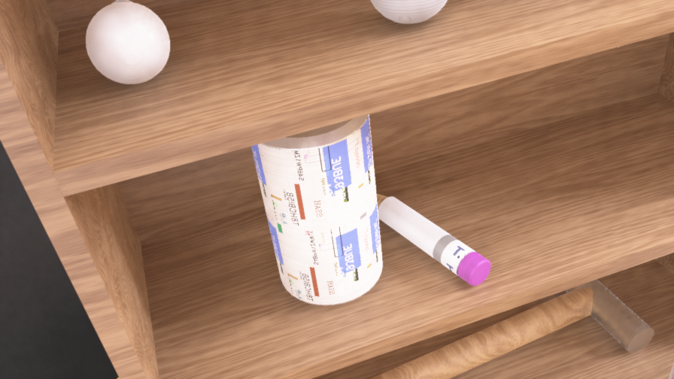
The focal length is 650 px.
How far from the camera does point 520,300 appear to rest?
39.2 centimetres

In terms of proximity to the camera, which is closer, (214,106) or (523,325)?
(214,106)

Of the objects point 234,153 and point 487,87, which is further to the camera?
point 487,87

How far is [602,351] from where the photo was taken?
21.24 inches

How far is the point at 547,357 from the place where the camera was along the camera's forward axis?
0.541 metres

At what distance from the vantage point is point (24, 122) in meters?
0.235

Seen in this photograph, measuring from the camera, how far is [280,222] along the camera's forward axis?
1.188 ft

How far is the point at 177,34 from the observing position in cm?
34.6

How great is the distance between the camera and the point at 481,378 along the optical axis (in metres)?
0.531

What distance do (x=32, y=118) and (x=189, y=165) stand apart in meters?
0.201

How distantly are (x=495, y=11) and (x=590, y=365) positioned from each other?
33.5cm

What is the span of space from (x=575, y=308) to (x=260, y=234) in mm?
281

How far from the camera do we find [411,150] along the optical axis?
499mm

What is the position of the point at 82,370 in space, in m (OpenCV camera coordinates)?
(-0.388, 0.276, 0.988)

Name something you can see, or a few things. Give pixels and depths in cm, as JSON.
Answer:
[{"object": "marker", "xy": [433, 240], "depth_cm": 40.9}, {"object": "hammer", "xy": [529, 332], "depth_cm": 53.9}, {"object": "can", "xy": [323, 210], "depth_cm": 34.7}, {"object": "bulb", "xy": [127, 42], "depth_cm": 27.9}]

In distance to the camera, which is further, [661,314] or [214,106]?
[661,314]

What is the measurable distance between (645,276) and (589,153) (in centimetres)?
17.9

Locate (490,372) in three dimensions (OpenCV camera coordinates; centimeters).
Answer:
(12.6, 15.1, 53.5)
